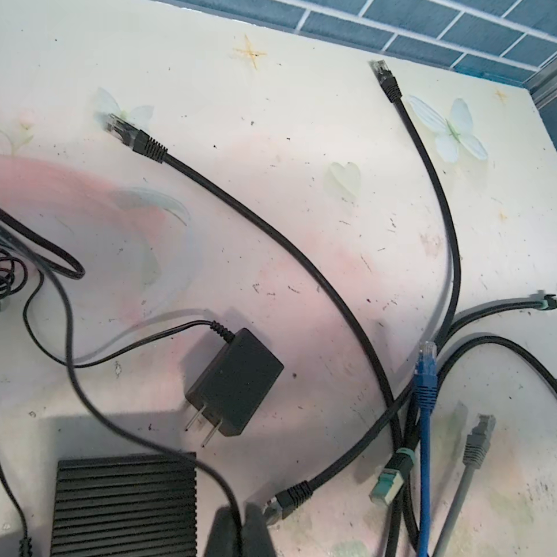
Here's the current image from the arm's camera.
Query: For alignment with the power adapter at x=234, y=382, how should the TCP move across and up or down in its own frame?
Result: 0.1 cm to the right, 5.3 cm down
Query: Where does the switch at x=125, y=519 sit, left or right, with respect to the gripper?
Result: left
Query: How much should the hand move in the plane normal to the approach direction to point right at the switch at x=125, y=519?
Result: 5.0 cm to the left, 7.9 cm down
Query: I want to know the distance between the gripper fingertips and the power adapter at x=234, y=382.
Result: 12.9 cm
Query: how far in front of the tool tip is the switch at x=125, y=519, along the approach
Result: 5.8 cm
